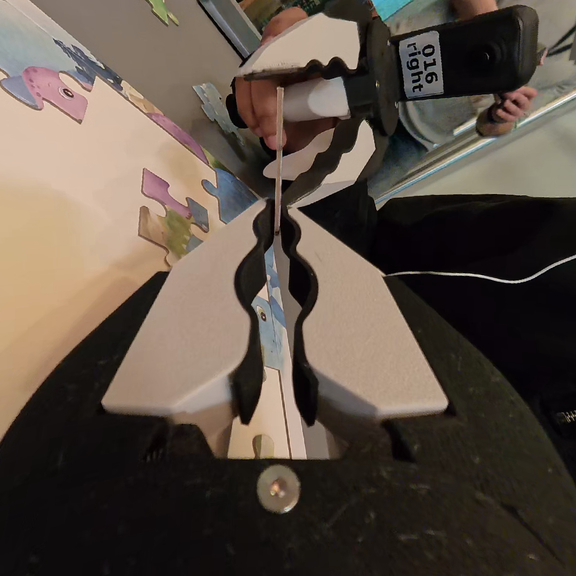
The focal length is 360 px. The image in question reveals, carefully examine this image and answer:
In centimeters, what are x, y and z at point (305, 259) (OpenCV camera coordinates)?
(0.5, -0.9, 10.2)

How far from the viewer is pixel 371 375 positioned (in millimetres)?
73

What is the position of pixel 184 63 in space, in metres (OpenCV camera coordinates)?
(-0.086, -0.189, 0.280)

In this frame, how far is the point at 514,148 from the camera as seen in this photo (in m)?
2.744

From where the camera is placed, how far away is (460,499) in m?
0.054

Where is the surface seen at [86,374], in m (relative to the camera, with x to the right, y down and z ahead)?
(-0.039, 0.016, 0.073)

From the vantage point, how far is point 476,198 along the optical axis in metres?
0.397

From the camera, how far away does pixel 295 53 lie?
0.145 meters

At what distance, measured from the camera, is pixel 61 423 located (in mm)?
65

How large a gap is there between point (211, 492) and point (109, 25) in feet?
0.887

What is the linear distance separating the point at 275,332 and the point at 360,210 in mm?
214

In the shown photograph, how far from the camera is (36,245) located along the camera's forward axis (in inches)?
4.86

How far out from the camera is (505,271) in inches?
12.23

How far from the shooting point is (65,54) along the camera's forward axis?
0.167 m

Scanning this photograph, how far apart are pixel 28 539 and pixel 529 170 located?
10.831 feet

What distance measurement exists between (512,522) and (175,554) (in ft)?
0.142
